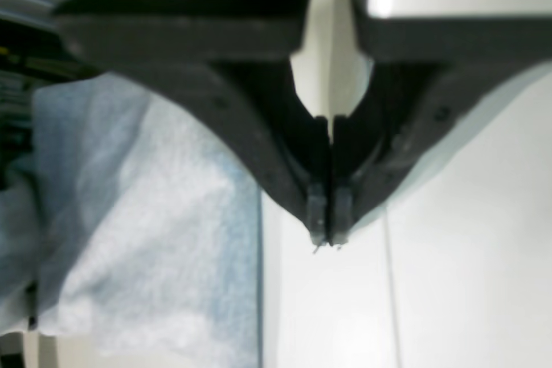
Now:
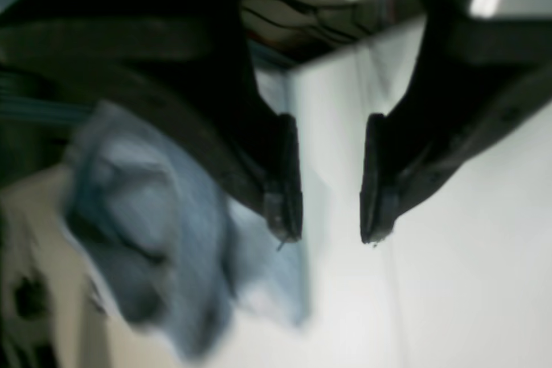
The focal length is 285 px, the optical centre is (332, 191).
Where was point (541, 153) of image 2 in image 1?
out of view
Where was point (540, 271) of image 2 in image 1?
out of view
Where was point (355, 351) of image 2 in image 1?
out of view
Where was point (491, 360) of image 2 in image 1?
out of view
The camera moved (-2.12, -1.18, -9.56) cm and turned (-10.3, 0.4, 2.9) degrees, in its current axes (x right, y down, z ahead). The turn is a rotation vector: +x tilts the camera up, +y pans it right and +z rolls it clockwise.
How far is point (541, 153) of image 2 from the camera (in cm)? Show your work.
Match in image 1: out of view, so can't triangulate
Depth ≈ 13.9 cm
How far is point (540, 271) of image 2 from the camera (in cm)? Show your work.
Match in image 1: out of view, so can't triangulate
Depth ≈ 14.3 cm
